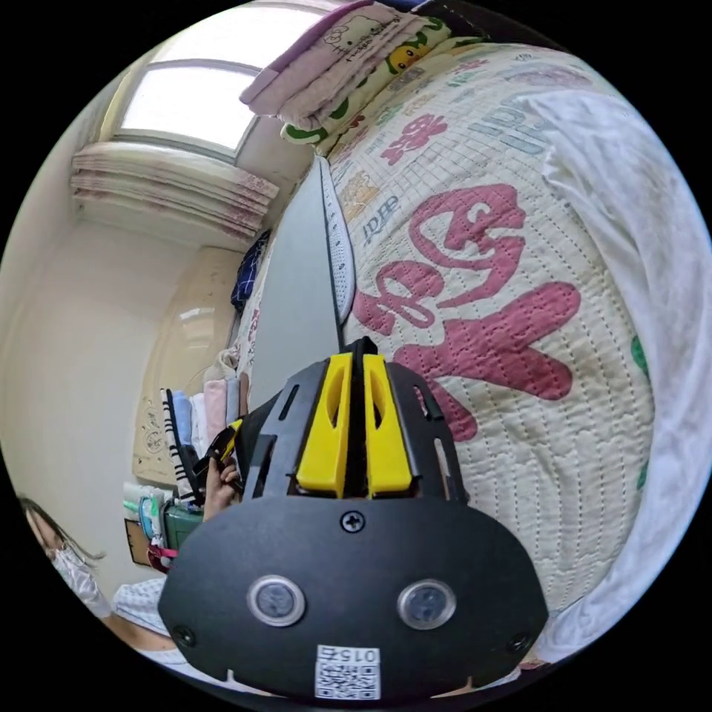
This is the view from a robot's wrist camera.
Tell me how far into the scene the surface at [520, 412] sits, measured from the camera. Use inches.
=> 4.1 inches
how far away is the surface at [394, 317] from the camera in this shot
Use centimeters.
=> 20.6 centimeters
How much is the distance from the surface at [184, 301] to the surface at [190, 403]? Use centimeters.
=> 133.5 centimeters
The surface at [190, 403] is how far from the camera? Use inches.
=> 24.6 inches
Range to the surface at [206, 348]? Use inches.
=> 53.5 inches
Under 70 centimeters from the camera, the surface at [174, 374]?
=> no
